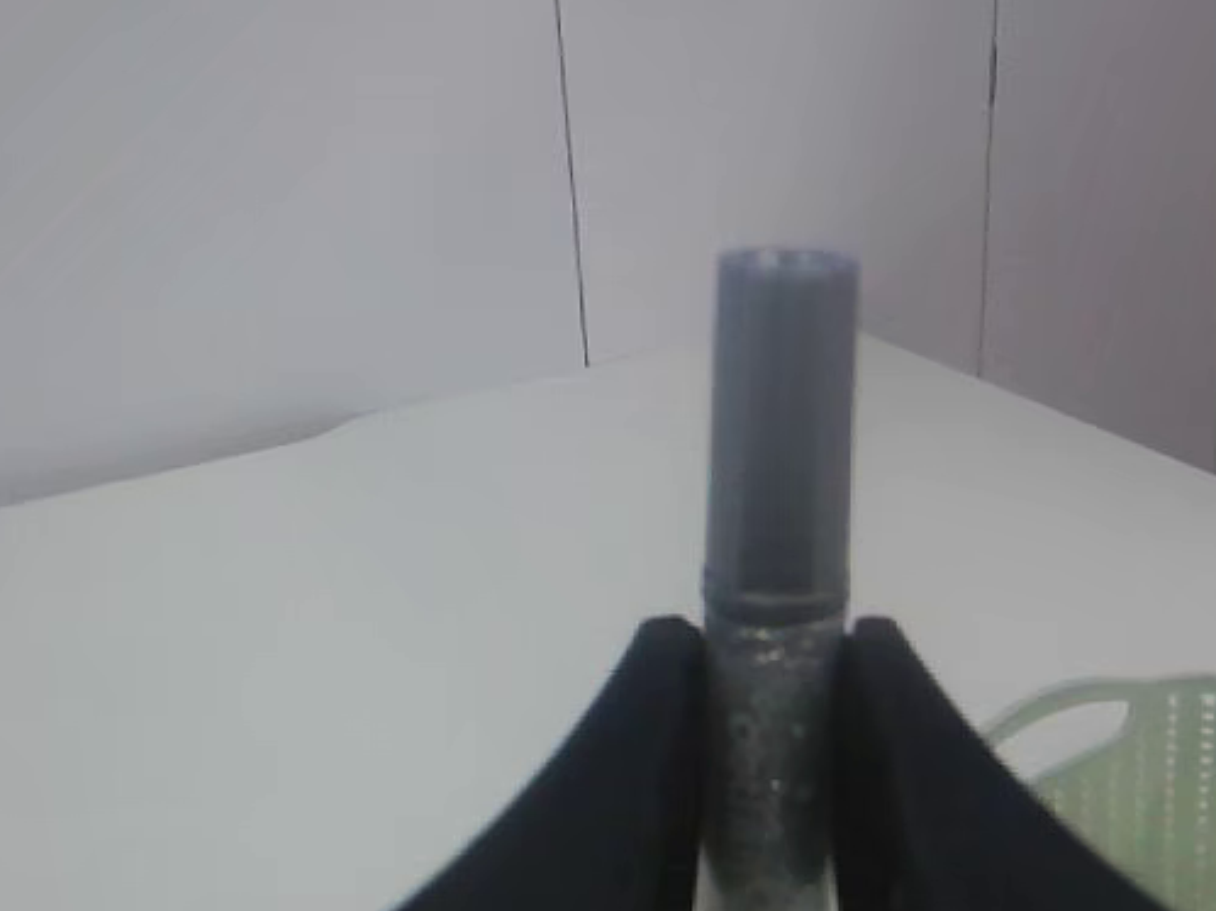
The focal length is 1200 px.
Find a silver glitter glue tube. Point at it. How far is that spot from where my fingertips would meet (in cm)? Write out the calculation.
Where the fingertips would meet: pixel (768, 702), depth ≈ 12.0 cm
Silver glitter glue tube: pixel (776, 573), depth ≈ 10.6 cm
Forward = object depth - fingertip depth = 10.6 - 12.0 = -1.4 cm
Right of the fingertips ≈ 0.0 cm
Down from the fingertips ≈ -1.5 cm
Total distance = sqrt(forward^2 + right^2 + down^2) = sqrt((-1.4)^2 + 0.0^2 + (-1.5)^2) = 2.1 cm
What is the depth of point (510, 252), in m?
0.852
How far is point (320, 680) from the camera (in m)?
0.539
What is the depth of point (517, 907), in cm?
7.2
